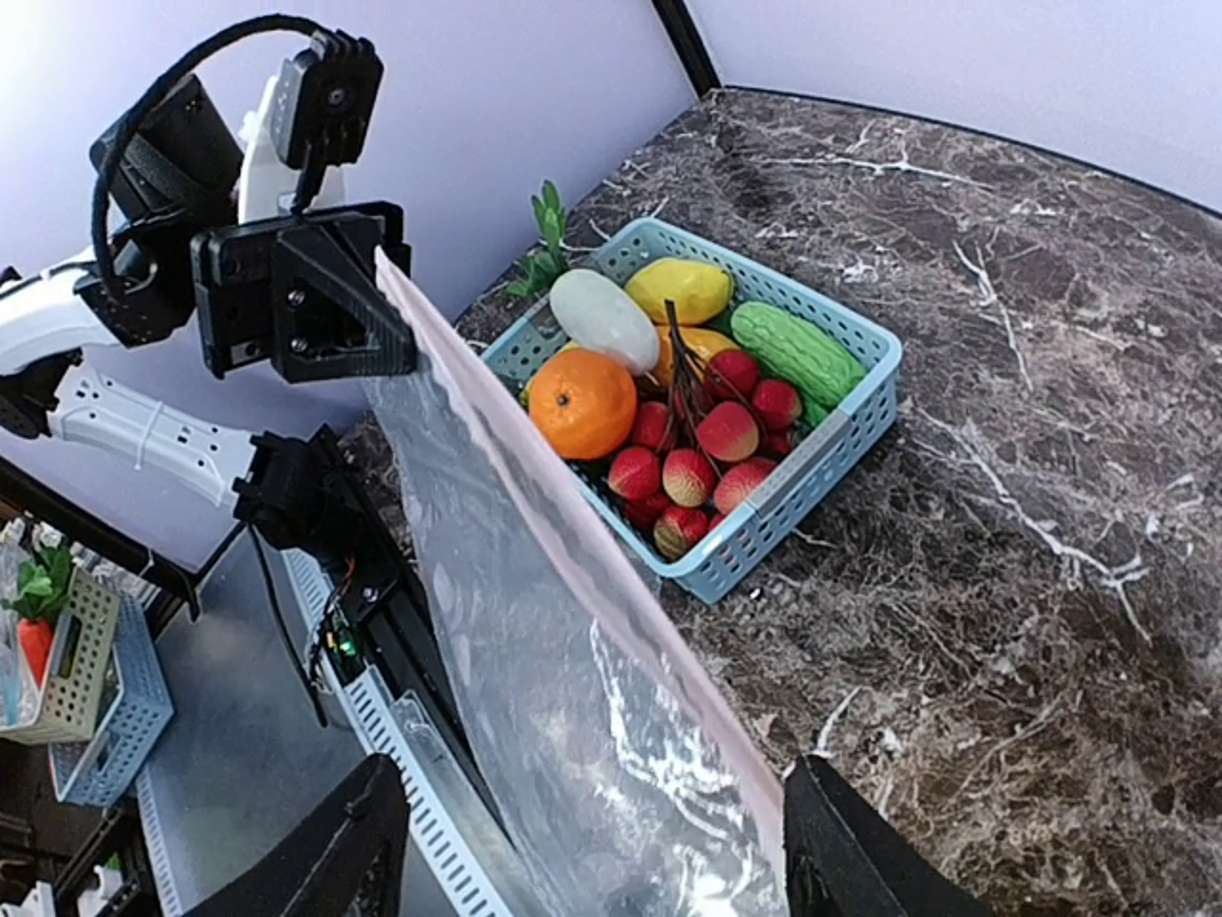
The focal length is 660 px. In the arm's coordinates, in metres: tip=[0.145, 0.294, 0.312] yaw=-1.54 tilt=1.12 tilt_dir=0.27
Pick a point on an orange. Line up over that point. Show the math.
Orange: pixel (583, 396)
Going straight down, the gripper lands at: (832, 826)
Error right in the picture ≈ -0.098 m
Error up in the picture ≈ 0.259 m
Picture right, in the arm's axes = (cos(yaw), sin(yaw)) = (cos(-1.54), sin(-1.54)) = (0.031, -1.000)
Picture up, in the arm's axes = (-sin(yaw), cos(yaw)) = (1.000, 0.031)
Move = error right · picture right + error up · picture up = -0.098 · (0.031, -1.000) + 0.259 · (1.000, 0.031) = (0.256, 0.106) m
Goal = tip + move = (0.145, 0.294) + (0.256, 0.106) = (0.401, 0.400) m
Length of the move = √(0.256² + 0.106²) = 0.277 m
Lined up before the move (within 0.02 m)? 0.277 ≥ 0.02, so no
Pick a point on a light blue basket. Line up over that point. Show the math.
Light blue basket: pixel (739, 543)
Going straight down, the gripper lands at: (832, 826)
Error right in the picture ≈ -0.029 m
Error up in the picture ≈ 0.174 m
Picture right, in the arm's axes = (cos(yaw), sin(yaw)) = (cos(-1.54), sin(-1.54)) = (0.031, -1.000)
Picture up, in the arm's axes = (-sin(yaw), cos(yaw)) = (1.000, 0.031)
Move = error right · picture right + error up · picture up = -0.029 · (0.031, -1.000) + 0.174 · (1.000, 0.031) = (0.173, 0.034) m
Goal = tip + move = (0.145, 0.294) + (0.173, 0.034) = (0.318, 0.328) m
Length of the move = √(0.173² + 0.034²) = 0.176 m
Lined up before the move (within 0.02 m)? 0.176 ≥ 0.02, so no
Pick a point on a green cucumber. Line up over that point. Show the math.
Green cucumber: pixel (791, 348)
Going straight down, the gripper lands at: (832, 826)
Error right in the picture ≈ 0.032 m (measured in the arm's xy plane; from this camera angle, the point appears left of the landing spot)
Error up in the picture ≈ 0.296 m
Picture right, in the arm's axes = (cos(yaw), sin(yaw)) = (cos(-1.54), sin(-1.54)) = (0.031, -1.000)
Picture up, in the arm's axes = (-sin(yaw), cos(yaw)) = (1.000, 0.031)
Move = error right · picture right + error up · picture up = 0.032 · (0.031, -1.000) + 0.296 · (1.000, 0.031) = (0.297, -0.023) m
Goal = tip + move = (0.145, 0.294) + (0.297, -0.023) = (0.442, 0.271) m
Length of the move = √(0.297² + (-0.023)²) = 0.298 m
Lined up before the move (within 0.02 m)? 0.298 ≥ 0.02, so no
